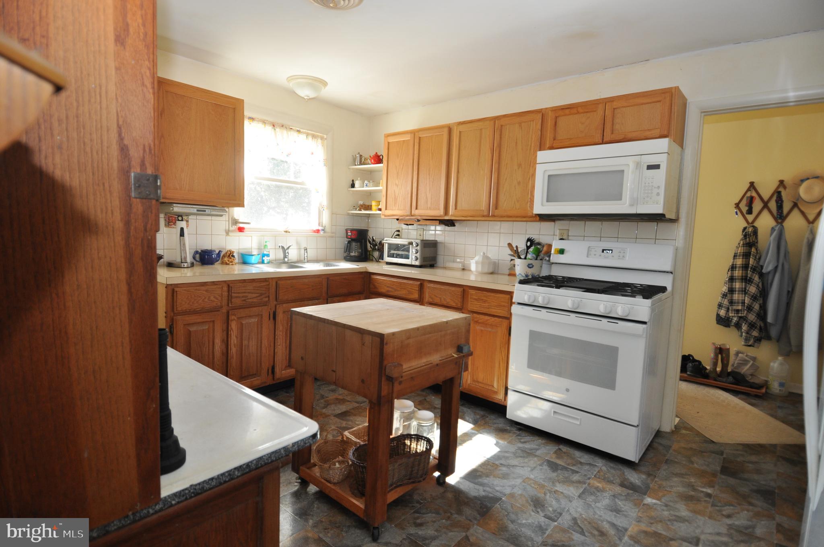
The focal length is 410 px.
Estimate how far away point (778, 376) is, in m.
3.336
